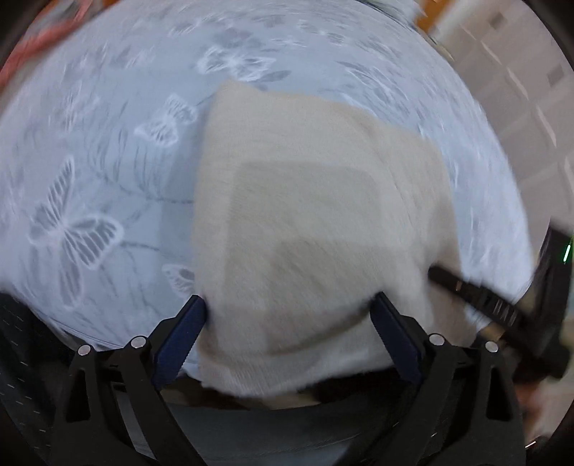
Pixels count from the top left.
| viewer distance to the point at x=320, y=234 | 14.1 centimeters. |
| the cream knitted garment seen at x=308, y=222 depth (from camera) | 14.2 centimeters. |
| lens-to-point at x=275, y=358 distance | 12.2 centimeters. |
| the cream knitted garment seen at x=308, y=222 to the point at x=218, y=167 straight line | 7.3 centimeters. |
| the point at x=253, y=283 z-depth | 12.6 centimeters. |
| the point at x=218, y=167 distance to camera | 14.4 centimeters. |
